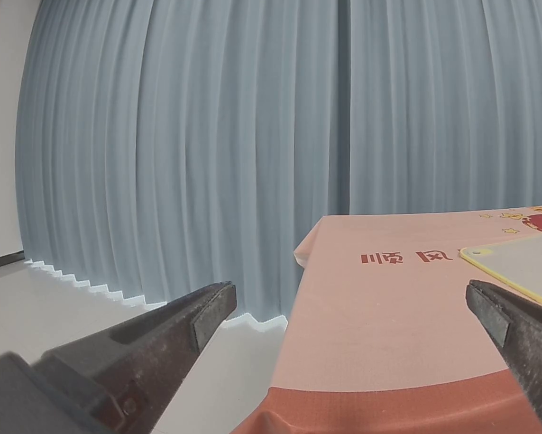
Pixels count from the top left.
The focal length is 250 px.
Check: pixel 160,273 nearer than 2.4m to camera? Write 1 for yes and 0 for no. 1
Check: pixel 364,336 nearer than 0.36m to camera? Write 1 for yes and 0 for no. 1
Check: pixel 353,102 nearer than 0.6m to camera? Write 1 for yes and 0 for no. 0
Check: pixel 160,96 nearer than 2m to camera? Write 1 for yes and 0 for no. 1
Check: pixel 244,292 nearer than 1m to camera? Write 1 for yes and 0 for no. 0
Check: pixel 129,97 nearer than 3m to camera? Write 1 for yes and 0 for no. 1
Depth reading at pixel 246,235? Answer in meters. about 1.34m
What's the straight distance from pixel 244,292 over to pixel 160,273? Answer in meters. about 0.55m
